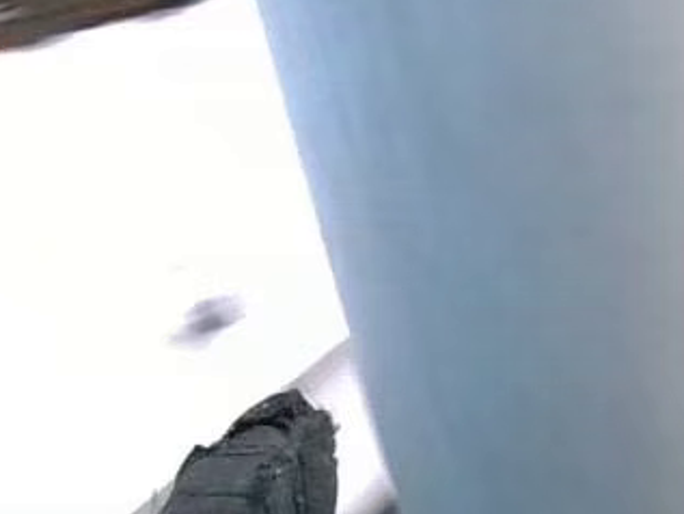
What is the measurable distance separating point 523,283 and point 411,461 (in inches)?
0.78

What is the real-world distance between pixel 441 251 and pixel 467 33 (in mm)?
15

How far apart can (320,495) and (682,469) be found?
45 mm

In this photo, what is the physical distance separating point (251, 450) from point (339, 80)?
0.041 m

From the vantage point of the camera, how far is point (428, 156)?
0.059 meters

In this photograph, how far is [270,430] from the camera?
0.092 metres

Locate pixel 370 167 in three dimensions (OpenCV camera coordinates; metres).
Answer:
(0.002, -0.006, 0.063)

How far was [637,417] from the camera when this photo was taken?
57 millimetres

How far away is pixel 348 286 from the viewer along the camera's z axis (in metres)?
0.069

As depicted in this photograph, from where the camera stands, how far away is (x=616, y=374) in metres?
0.056

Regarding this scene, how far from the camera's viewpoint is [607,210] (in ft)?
0.179

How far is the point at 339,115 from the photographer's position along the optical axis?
6.3 cm

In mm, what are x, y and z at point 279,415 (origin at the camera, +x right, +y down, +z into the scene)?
(-7, 17, 96)

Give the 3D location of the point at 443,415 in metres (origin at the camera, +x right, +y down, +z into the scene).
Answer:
(0.008, 0.012, 0.065)

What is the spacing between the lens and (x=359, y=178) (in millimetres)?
64

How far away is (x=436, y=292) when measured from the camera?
0.203 ft
